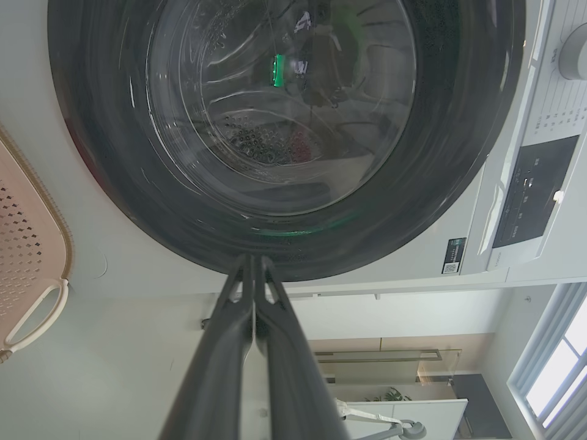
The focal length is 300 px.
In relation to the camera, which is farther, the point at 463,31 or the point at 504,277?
the point at 504,277

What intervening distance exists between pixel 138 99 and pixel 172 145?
0.066 m

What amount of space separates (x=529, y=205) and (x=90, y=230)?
23.73 inches

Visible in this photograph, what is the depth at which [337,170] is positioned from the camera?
1.305 feet

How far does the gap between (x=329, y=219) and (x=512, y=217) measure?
9.28 inches

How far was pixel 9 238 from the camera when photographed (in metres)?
0.347

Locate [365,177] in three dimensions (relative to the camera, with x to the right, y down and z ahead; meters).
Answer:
(0.089, -0.053, 0.390)

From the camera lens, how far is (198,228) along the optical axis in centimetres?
38.0

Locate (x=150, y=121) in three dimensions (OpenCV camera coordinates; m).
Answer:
(-0.167, -0.115, 0.332)

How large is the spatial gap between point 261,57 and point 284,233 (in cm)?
22.0

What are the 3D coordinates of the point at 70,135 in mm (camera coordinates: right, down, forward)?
(-278, -105, 338)

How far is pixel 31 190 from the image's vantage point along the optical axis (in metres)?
0.333

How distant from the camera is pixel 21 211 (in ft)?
1.113

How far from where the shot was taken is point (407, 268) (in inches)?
18.24

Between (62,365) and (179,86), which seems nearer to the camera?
(179,86)

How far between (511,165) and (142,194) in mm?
440

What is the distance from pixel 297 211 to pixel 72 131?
0.282 metres

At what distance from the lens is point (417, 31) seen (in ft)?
1.006

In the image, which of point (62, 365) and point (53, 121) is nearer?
point (53, 121)

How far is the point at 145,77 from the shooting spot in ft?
1.037

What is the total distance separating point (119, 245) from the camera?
0.436 m
